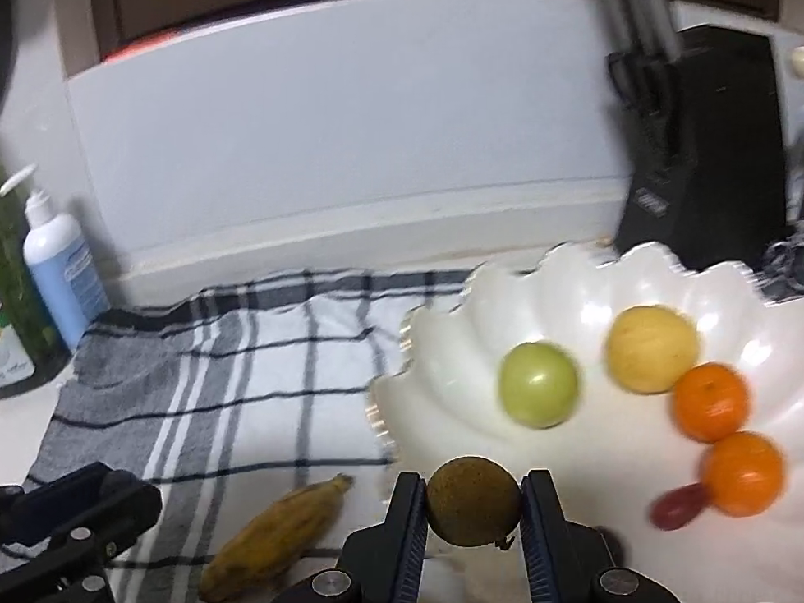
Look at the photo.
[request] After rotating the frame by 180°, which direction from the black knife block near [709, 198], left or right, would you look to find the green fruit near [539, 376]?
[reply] Right
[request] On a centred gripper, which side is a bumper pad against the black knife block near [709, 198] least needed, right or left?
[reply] Left
